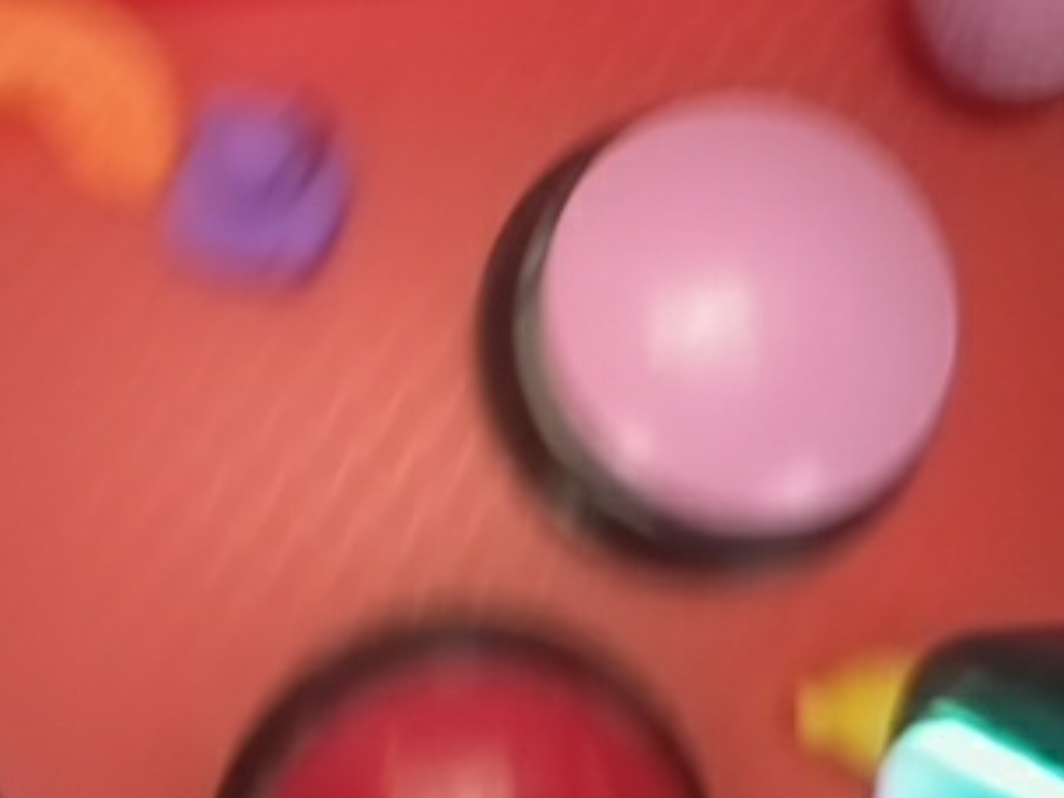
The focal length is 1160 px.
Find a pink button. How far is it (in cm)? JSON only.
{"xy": [747, 278], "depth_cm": 19.0}
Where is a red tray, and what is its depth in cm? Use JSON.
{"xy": [29, 498], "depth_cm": 20.8}
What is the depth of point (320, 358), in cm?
21.8
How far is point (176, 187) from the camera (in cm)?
21.4
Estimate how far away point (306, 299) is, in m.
0.220
